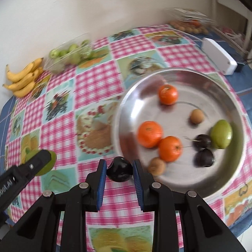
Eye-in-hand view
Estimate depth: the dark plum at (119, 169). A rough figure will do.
The depth is 0.12 metres.
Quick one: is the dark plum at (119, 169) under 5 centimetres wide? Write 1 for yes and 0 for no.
1
